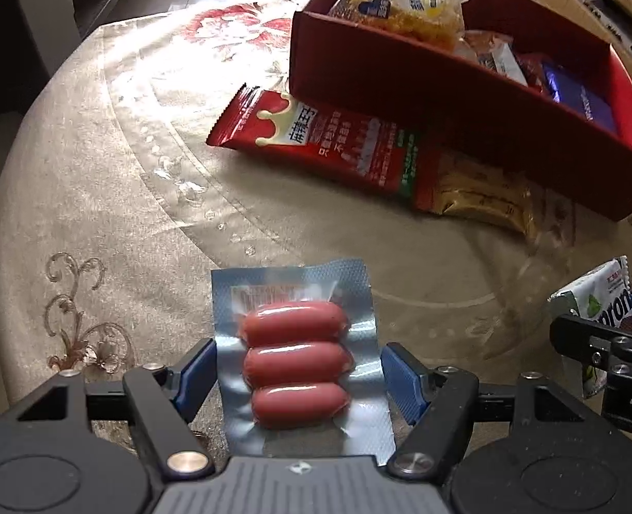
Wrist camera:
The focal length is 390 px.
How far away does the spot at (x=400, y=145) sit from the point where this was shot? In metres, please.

The camera is 0.223 m from the spot at (x=400, y=145).

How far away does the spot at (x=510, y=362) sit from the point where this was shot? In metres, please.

The camera is 0.186 m from the spot at (x=510, y=362).

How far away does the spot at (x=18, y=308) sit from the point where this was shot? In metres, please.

The camera is 0.162 m from the spot at (x=18, y=308).

